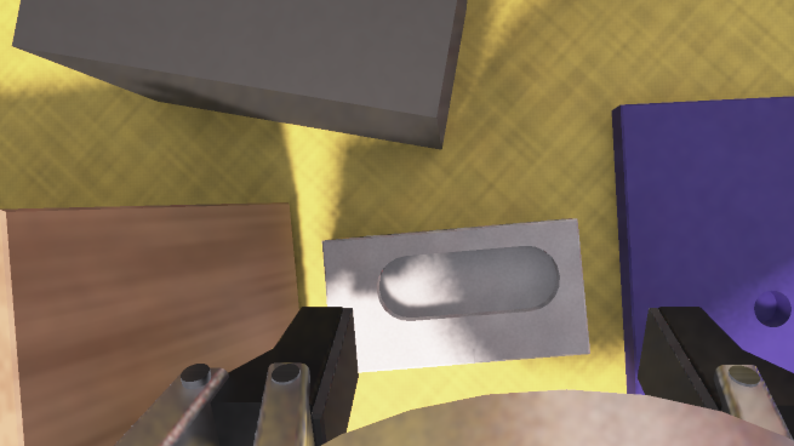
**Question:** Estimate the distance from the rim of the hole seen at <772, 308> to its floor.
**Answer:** About 0.6 cm.

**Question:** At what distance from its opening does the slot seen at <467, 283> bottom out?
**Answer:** About 0.5 cm.

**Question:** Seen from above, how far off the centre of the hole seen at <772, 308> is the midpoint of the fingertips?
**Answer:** About 7.2 cm.

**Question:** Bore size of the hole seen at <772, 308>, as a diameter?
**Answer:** About 0.9 cm.

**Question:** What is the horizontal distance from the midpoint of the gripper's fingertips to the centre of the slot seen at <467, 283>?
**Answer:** About 1.1 cm.

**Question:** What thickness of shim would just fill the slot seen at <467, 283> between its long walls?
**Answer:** About 1.7 cm.

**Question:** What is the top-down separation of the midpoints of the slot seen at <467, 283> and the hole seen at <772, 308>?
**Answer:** About 7.8 cm.

